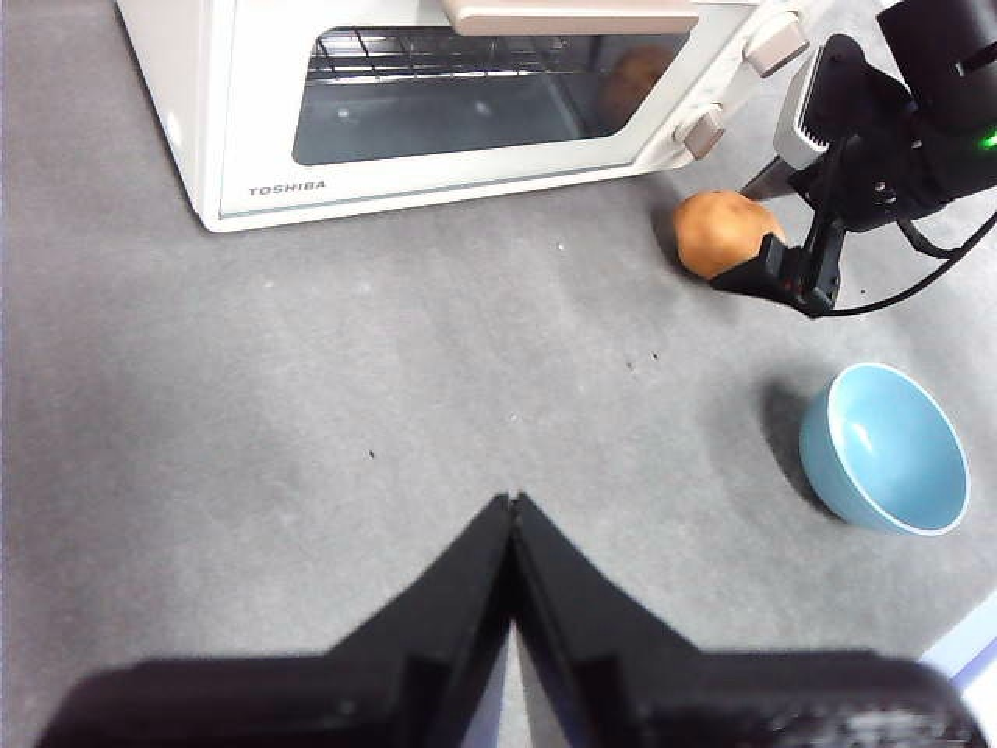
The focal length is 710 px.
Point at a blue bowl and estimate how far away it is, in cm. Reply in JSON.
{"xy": [884, 449], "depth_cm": 52.1}
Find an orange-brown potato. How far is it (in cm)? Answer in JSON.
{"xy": [720, 232], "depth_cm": 50.1}
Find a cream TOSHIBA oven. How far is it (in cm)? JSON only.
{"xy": [438, 109], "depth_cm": 46.8}
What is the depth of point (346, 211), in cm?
40.7
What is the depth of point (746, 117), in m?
0.66
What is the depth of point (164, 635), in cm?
31.3
